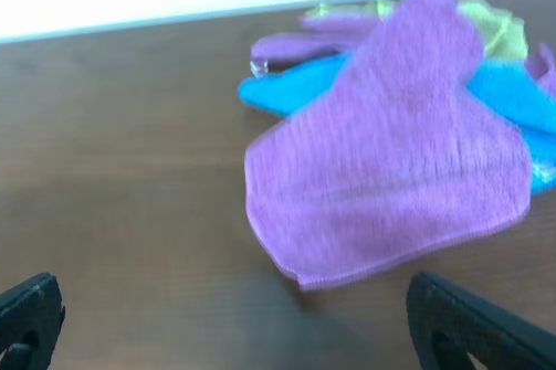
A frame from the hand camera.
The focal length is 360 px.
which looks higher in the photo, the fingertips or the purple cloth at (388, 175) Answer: the purple cloth at (388, 175)
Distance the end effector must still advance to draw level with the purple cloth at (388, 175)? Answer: 15.4 cm
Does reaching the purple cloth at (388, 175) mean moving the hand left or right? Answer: right
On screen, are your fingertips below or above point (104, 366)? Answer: above
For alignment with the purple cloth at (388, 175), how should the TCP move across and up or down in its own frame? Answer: 11.0 cm to the right, 3.6 cm down
